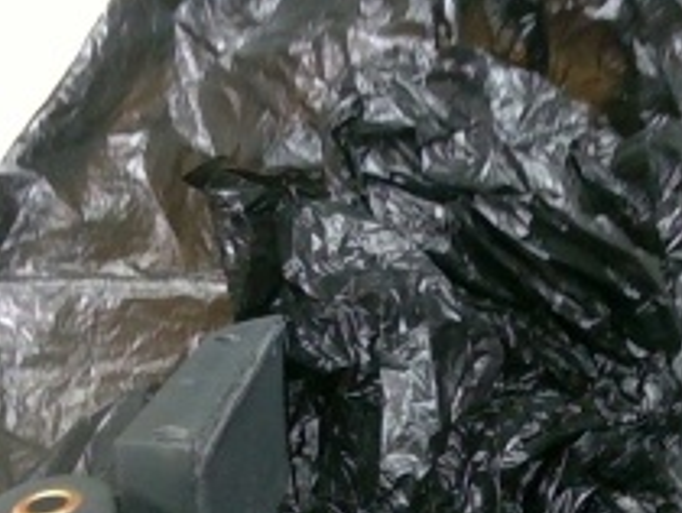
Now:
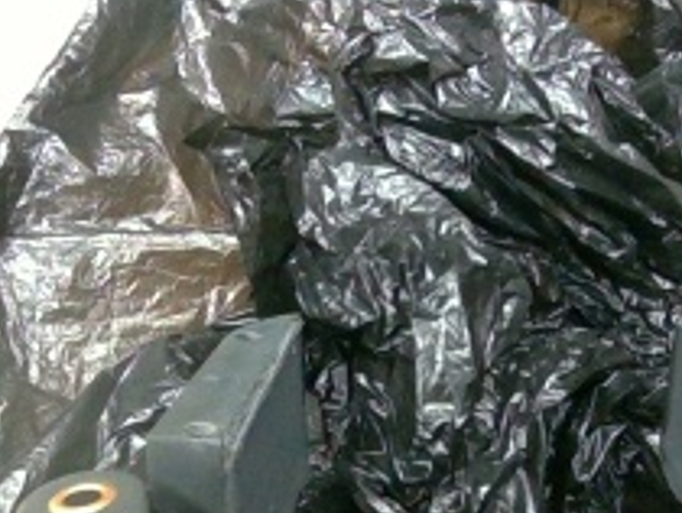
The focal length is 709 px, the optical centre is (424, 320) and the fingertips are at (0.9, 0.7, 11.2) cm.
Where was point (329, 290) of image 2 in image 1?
[308, 335]
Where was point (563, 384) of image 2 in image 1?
[525, 447]
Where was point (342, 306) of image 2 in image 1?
[319, 351]
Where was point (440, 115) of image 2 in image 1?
[423, 179]
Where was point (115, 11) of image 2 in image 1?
[109, 53]
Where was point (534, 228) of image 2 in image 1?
[511, 292]
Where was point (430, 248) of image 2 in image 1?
[407, 302]
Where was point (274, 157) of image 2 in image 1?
[268, 202]
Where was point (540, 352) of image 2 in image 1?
[507, 413]
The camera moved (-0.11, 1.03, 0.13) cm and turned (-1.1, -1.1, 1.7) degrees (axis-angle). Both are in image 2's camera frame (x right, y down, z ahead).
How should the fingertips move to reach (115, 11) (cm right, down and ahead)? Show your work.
Match in image 1: (109, 53)
Lens distortion: small
Corrected for the turn = (109, 53) rotated by (1.1, 1.1, -1.7) degrees = (115, 49)
Disparity in y = 49 − 11 = 38 px
Pixels from centre = 49 − 320 = -271 px
Depth = (focal length × move down − pixels from centre × move ahead) ÷ disparity = (709 × 1.03 − (-271) × 0.13) ÷ 38 = (730.27 − (-35.23)) ÷ 38 = 765.5 ÷ 38 = 20.1 cm
Right of the camera = (x − centre x) × depth ÷ focal length = (115 − 424) × 20.1 ÷ 709 = -8.8 cm
Down from the camera = (y − centre y) × depth ÷ focal length = (11 − 320) × 20.1 ÷ 709 = -8.8 cm
Offset = (right, down, depth) − fingertips = (-8.8, -8.8, 20.1) − (0.9, 0.7, 11.2) = (-9.7, -9.5, 8.9) cm
Between the fingers? no
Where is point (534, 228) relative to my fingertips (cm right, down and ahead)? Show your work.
Match in image 1: (511, 292)
Lens distortion: small
Corrected for the turn = (511, 292) rotated by (1.1, 1.1, -1.7) degrees = (524, 275)
Disparity in y = 275 − 228 = 47 px
Pixels from centre = 275 − 320 = -45 px
Depth = (focal length × move down − pixels from centre × move ahead) ÷ disparity = (709 × 1.03 − (-45) × 0.13) ÷ 47 = (730.27 − (-5.85)) ÷ 47 = 736.12 ÷ 47 = 15.7 cm
Right of the camera = (x − centre x) × depth ÷ focal length = (534 − 424) × 15.7 ÷ 709 = 2.4 cm
Down from the camera = (y − centre y) × depth ÷ focal length = (228 − 320) × 15.7 ÷ 709 = -2.0 cm
Offset = (right, down, depth) − fingertips = (2.4, -2.0, 15.7) − (0.9, 0.7, 11.2) = (1.5, -2.7, 4.5) cm
Between the fingers? no
